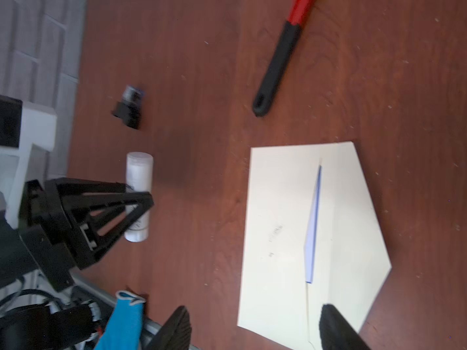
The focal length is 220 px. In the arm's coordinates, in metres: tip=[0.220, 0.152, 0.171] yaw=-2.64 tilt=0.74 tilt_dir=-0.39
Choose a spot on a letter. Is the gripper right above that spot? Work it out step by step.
Letter: at (313, 231)
Spot straight below the gripper: (328, 253)
Offset right in the picture ≈ -0.015 m
Offset up in the picture ≈ 0.022 m
Picture right, in the arm's axes = (cos(yaw), sin(yaw)) = (cos(-2.64), sin(-2.64)) = (-0.877, -0.481)
Picture up, in the arm's axes = (-sin(yaw), cos(yaw)) = (0.481, -0.877)
Move = offset right × picture right + offset up × picture up = -0.015 × (-0.877, -0.481) + 0.022 × (0.481, -0.877) = (0.024, -0.012) m
Goal = tip + move = (0.220, 0.152) + (0.024, -0.012) = (0.244, 0.140) m
Length of the move = √(0.024² + (-0.012)²) = 0.027 m
Lined up (within 0.02 m)? 0.027 ≥ 0.02, so no
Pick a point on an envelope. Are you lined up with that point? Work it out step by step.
Envelope: at (279, 211)
Spot straight below the gripper: (328, 253)
Offset right in the picture ≈ -0.057 m
Offset up in the picture ≈ 0.043 m
Picture right, in the arm's axes = (cos(yaw), sin(yaw)) = (cos(-2.64), sin(-2.64)) = (-0.877, -0.481)
Picture up, in the arm's axes = (-sin(yaw), cos(yaw)) = (0.481, -0.877)
Move = offset right × picture right + offset up × picture up = -0.057 × (-0.877, -0.481) + 0.043 × (0.481, -0.877) = (0.071, -0.010) m
Goal = tip + move = (0.220, 0.152) + (0.071, -0.010) = (0.291, 0.142) m
Length of the move = √(0.071² + (-0.010)²) = 0.072 m
Lined up (within 0.02 m)? 0.072 ≥ 0.02, so no
